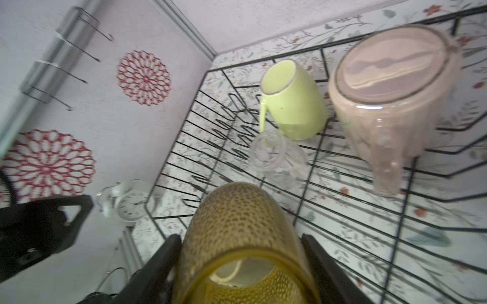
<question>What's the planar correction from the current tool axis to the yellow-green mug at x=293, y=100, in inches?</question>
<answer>2.7 in to the right / 1.6 in up</answer>
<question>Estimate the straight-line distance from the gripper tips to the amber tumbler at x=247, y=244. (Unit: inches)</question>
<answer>1.4 in</answer>
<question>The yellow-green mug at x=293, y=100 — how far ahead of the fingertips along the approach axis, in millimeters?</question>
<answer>172 mm</answer>
